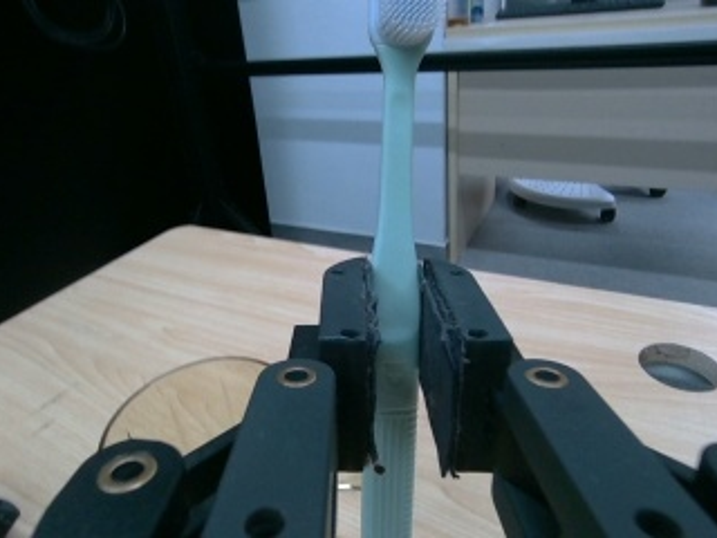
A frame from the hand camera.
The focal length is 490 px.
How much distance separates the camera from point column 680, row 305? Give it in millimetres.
About 393 millimetres.
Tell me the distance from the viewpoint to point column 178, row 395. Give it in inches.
About 9 inches.
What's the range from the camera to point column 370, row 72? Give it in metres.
About 1.20 metres.
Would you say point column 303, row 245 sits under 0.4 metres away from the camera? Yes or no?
No.
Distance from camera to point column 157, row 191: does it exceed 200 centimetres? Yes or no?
No.
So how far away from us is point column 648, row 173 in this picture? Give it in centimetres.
About 132 centimetres.
